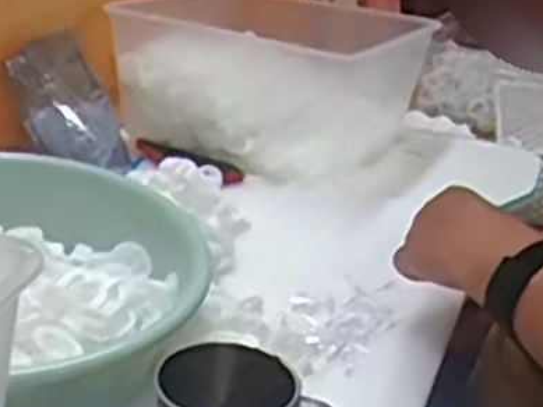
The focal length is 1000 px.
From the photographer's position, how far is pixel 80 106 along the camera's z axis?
0.944m

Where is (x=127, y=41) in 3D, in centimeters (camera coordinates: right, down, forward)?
(-14.7, -16.6, 101.2)

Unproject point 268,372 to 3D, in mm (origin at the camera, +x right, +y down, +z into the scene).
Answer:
(-2, 101, 592)

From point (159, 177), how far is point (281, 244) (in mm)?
124

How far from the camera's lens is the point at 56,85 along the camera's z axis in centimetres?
94.0

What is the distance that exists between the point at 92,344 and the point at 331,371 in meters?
0.191

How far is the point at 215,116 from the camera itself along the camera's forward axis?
101.9 cm

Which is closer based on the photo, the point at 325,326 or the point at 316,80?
the point at 325,326

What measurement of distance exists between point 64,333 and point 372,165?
23.13 inches

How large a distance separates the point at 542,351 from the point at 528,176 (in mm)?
511

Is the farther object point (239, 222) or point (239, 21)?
point (239, 21)

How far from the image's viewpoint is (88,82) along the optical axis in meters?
0.952

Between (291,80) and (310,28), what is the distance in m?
0.192

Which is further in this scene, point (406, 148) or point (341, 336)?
point (406, 148)

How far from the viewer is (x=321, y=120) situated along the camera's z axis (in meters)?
1.023

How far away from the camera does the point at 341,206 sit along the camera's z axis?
1.011 meters

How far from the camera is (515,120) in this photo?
159.5 centimetres

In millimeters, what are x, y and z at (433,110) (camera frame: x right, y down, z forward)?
(251, -144, 1563)

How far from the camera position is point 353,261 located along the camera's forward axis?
866 millimetres

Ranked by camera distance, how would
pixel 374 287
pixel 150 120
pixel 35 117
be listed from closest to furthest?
pixel 374 287
pixel 35 117
pixel 150 120

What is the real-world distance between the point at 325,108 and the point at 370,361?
35.5 cm

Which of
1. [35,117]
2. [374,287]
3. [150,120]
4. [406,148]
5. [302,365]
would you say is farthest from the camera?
[406,148]

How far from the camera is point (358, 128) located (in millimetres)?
1079
